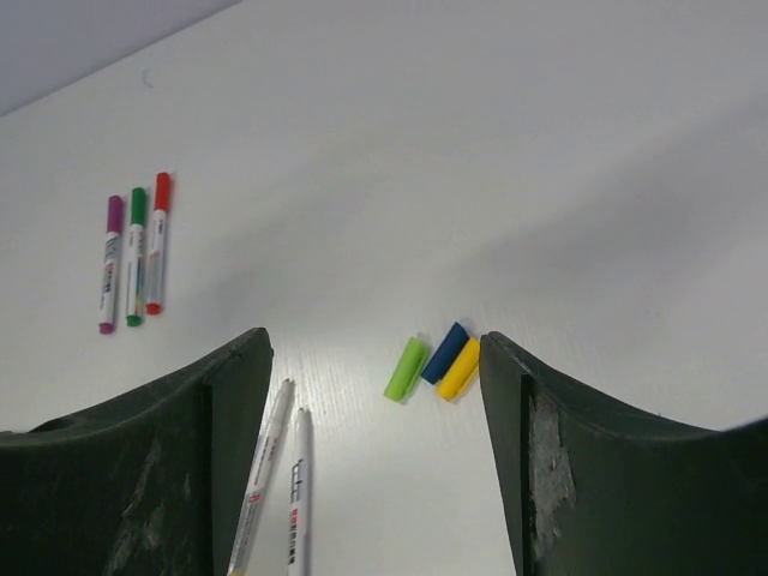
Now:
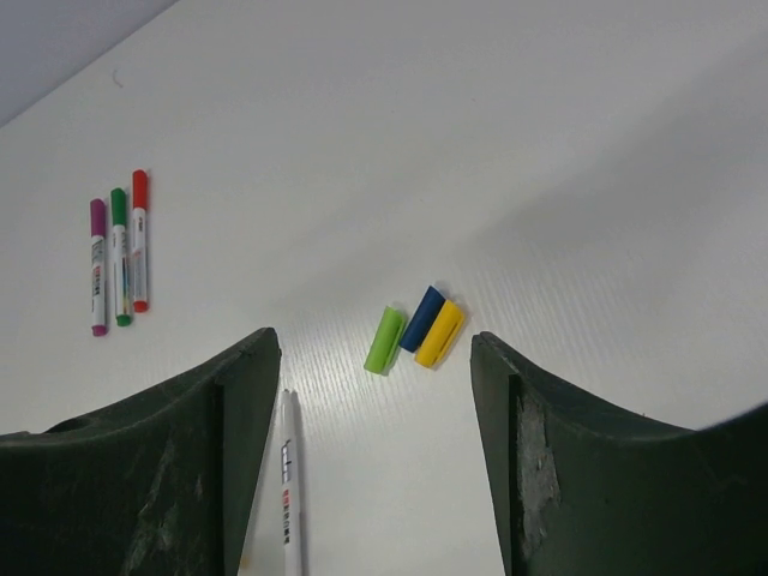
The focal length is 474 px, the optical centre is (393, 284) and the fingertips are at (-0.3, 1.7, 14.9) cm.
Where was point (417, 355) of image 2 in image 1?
[437, 388]
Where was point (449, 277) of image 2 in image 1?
[472, 313]
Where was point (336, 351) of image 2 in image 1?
[355, 374]
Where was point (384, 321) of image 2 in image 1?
[407, 351]
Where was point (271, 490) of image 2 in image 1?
[278, 508]
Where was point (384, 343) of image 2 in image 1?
[405, 373]
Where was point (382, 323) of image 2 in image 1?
[405, 353]
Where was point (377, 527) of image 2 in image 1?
[386, 554]
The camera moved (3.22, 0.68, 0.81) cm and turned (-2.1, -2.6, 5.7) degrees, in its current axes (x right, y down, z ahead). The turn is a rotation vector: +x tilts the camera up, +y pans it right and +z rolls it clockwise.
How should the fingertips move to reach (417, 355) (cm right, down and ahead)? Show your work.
Same point in image 1: (437, 388)
Lens distortion: small
Without the rotation = (437, 388) rotated by (2.1, 2.6, -5.7) degrees = (468, 365)
Disparity in x = 468 - 417 = 51 px
Pixels from centre = 468 - 393 = 75 px
Depth = (focal length × move right - pixels from centre × move ahead) / disparity = (474 × 3.22 - 75 × 0.81) / 51 = (1526.28 - 60.75) / 51 = 1465.53 / 51 = 28.7 cm
Right of the camera = (x - centre x) × depth / focal length = (417 - 393) × 28.7 / 474 = 1.5 cm
Down from the camera = (y - centre y) × depth / focal length = (355 - 284) × 28.7 / 474 = 4.3 cm
From the fingertips = (right, down, depth) - fingertips = (1.5, 4.3, 28.7) - (-0.3, 1.7, 14.9) = (1.8, 2.6, 13.8) cm
If I closed now, would that point be between the fingertips? no
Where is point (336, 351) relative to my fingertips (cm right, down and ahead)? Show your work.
Same point in image 1: (355, 374)
Lens distortion: small
Without the rotation = (355, 374) rotated by (2.1, 2.6, -5.7) degrees = (385, 358)
Disparity in x = 385 - 336 = 49 px
Pixels from centre = 385 - 393 = -8 px
Depth = (focal length × move right - pixels from centre × move ahead) / disparity = (474 × 3.22 - (-8) × 0.81) / 49 = (1526.28 - (-6.48)) / 49 = 1532.76 / 49 = 31.3 cm
Right of the camera = (x - centre x) × depth / focal length = (336 - 393) × 31.3 / 474 = -3.8 cm
Down from the camera = (y - centre y) × depth / focal length = (351 - 284) × 31.3 / 474 = 4.4 cm
From the fingertips = (right, down, depth) - fingertips = (-3.8, 4.4, 31.3) - (-0.3, 1.7, 14.9) = (-3.5, 2.7, 16.4) cm
If I closed now, would that point be between the fingertips? no
